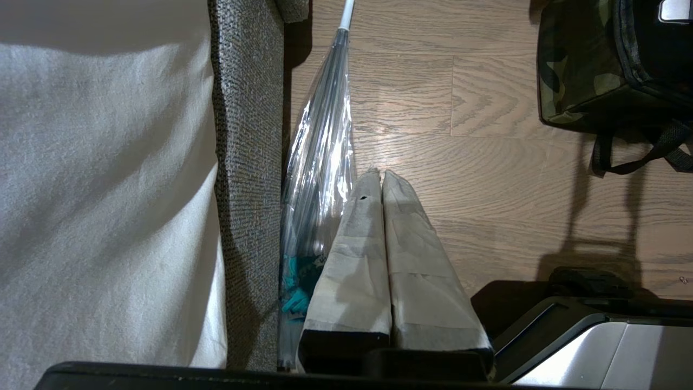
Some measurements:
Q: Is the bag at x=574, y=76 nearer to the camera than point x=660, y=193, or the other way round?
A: The bag at x=574, y=76
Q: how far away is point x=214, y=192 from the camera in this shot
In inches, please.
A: ~9.9 in
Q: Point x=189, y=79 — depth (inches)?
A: ~8.0 in
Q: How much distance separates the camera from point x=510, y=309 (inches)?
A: ~22.7 in
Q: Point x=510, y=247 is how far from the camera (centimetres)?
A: ~57.1 cm
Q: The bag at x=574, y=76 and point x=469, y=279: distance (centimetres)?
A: ~33.4 cm
